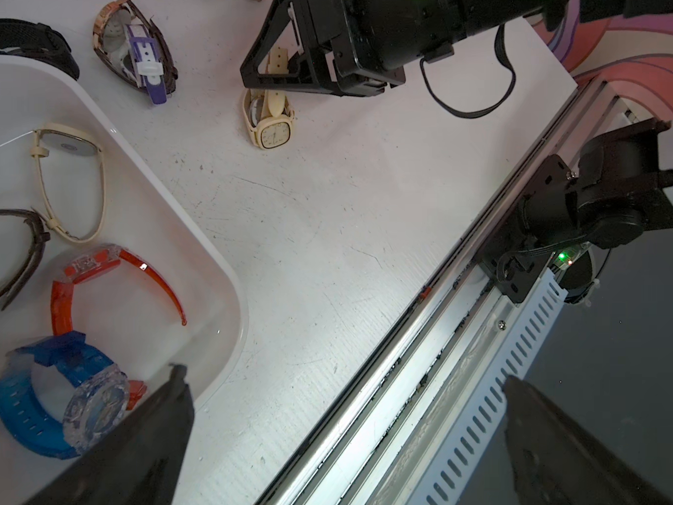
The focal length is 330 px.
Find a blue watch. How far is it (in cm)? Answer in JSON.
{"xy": [93, 414], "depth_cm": 19.5}
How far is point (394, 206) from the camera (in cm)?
35.0
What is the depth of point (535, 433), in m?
0.079
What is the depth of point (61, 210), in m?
0.251
